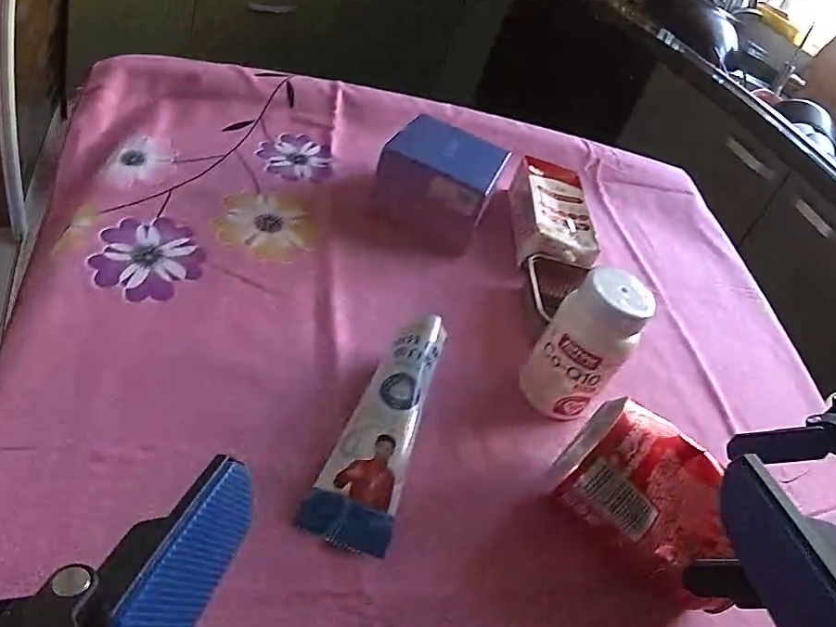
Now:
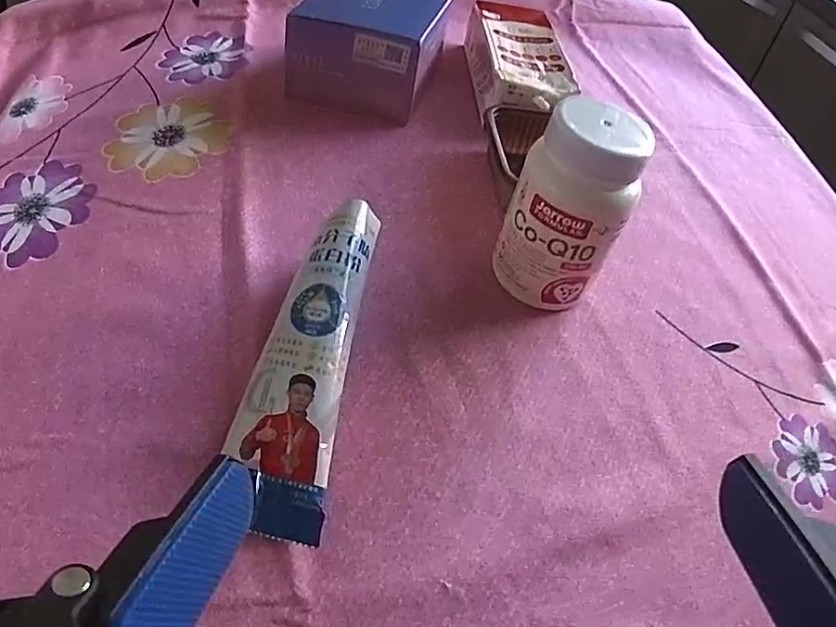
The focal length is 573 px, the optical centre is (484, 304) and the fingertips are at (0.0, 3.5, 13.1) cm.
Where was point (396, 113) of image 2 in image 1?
[457, 245]
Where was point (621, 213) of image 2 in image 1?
[623, 355]
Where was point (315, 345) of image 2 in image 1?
[397, 416]
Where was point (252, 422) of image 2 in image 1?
[345, 463]
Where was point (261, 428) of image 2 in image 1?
[352, 468]
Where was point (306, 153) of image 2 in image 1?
[383, 264]
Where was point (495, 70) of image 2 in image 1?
[536, 223]
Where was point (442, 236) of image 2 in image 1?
[483, 350]
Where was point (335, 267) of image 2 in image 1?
[415, 363]
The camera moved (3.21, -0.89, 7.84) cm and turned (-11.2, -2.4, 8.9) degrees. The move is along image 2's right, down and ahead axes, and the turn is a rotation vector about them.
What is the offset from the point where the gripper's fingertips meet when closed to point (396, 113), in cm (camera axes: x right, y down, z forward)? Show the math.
Match in image 1: (457, 245)
Lens distortion: small
Corrected for the turn = (457, 245) rotated by (11.2, 2.4, -8.9) degrees = (462, 132)
Disparity in x = 462 - 396 = 66 px
Pixels from centre = 462 - 484 = -22 px
Depth = (focal length × move right - pixels from centre × move ahead) / disparity = (573 × 3.21 - (-22) × 7.84) / 66 = (1839.33 - (-172.48)) / 66 = 2011.81 / 66 = 30.5 cm
Right of the camera ≈ -4.9 cm
Down from the camera ≈ -10.7 cm
Offset = (right, down, depth) - fingertips = (-4.9, -10.7, 30.5) - (0.0, 3.5, 13.1) = (-4.9, -14.2, 17.4) cm
Between the fingers? no
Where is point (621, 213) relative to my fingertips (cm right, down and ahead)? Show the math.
Match in image 1: (623, 355)
Lens distortion: small
Corrected for the turn = (623, 355) rotated by (11.2, 2.4, -8.9) degrees = (647, 219)
Disparity in x = 647 - 621 = 26 px
Pixels from centre = 647 - 484 = 163 px
Depth = (focal length × move right - pixels from centre × move ahead) / disparity = (573 × 3.21 - 163 × 7.84) / 26 = (1839.33 - 1277.92) / 26 = 561.41 / 26 = 21.6 cm
Right of the camera ≈ 5.3 cm
Down from the camera ≈ -3.5 cm
Offset = (right, down, depth) - fingertips = (5.3, -3.5, 21.6) - (0.0, 3.5, 13.1) = (5.3, -7.0, 8.5) cm
Between the fingers? no
